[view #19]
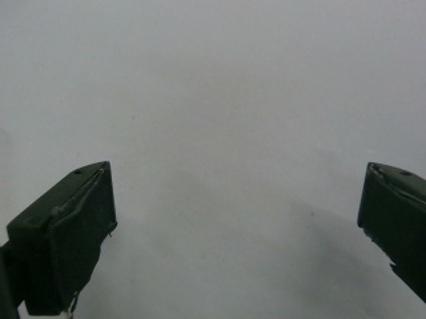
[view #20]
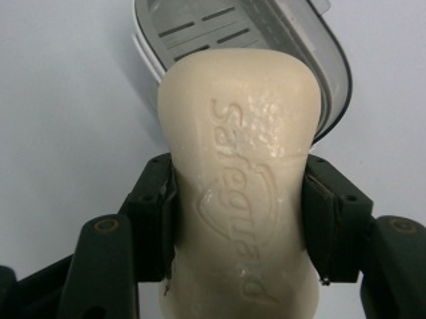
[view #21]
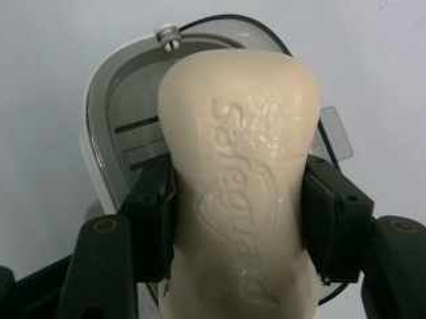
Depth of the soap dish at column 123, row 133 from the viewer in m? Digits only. 0.10
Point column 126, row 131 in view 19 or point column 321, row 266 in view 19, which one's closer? point column 321, row 266 in view 19
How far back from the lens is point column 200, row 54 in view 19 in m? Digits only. 0.16
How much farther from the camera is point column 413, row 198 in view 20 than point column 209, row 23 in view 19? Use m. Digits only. 0.04
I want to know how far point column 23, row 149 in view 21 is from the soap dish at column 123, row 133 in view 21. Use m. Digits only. 0.08
